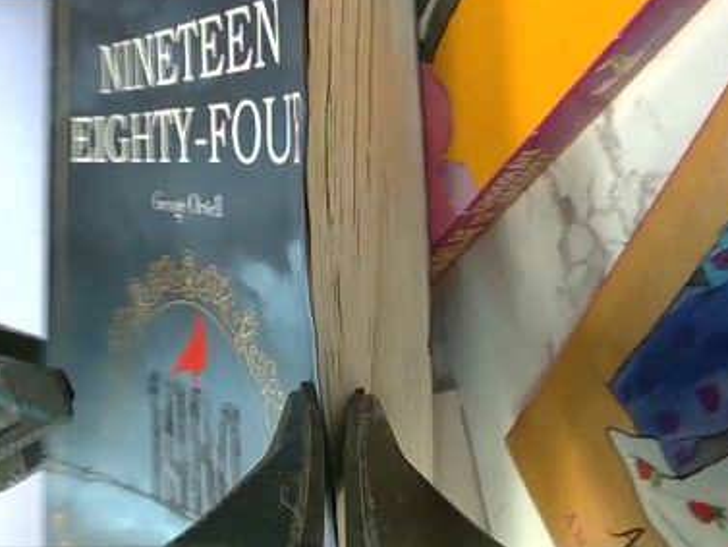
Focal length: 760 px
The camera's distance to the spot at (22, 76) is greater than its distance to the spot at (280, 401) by 658 mm.
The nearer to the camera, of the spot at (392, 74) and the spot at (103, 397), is the spot at (392, 74).
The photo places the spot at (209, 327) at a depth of 174 mm.
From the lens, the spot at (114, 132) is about 197 mm away.
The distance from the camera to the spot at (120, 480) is 211 mm.
